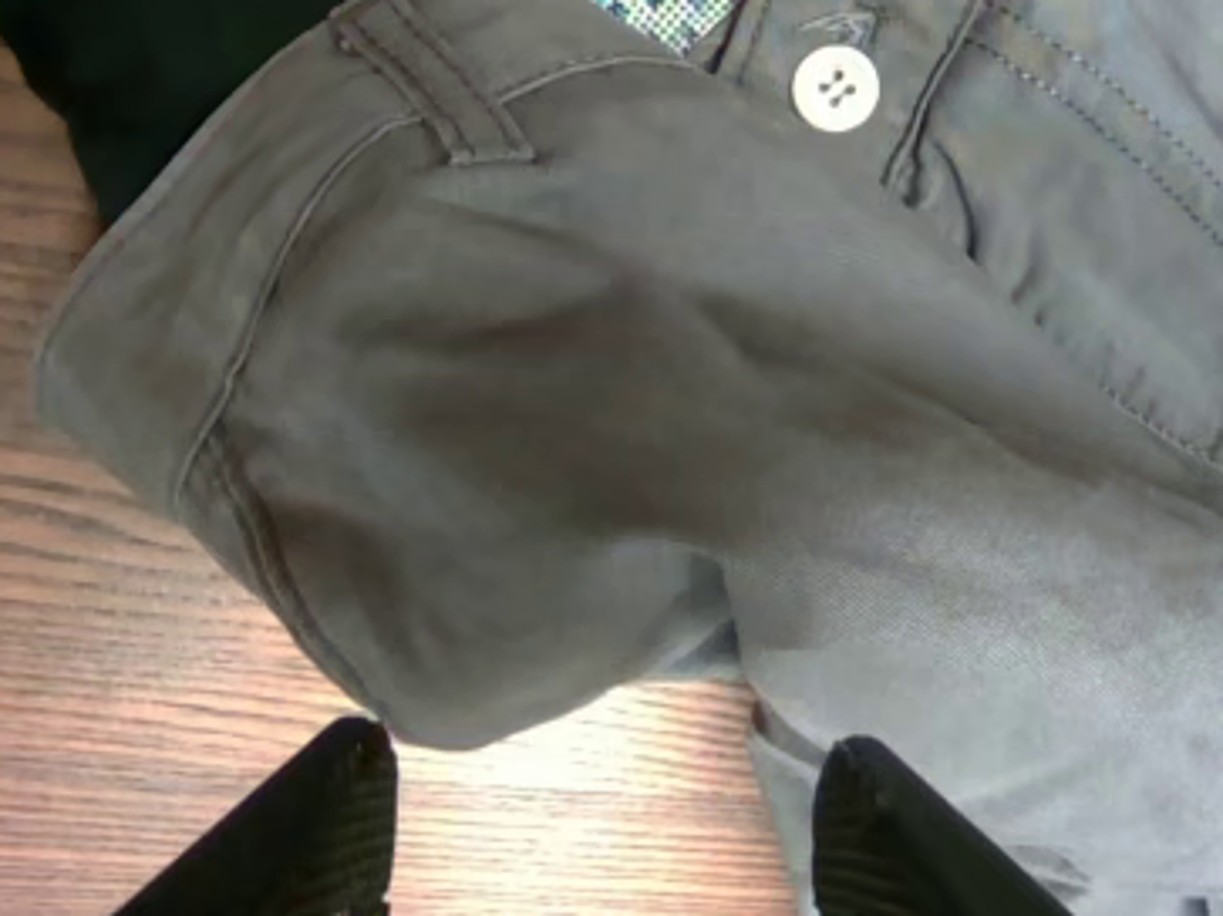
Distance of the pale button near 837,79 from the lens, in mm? The depth is 202 mm.
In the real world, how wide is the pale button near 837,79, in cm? Maybe 1.6 cm.
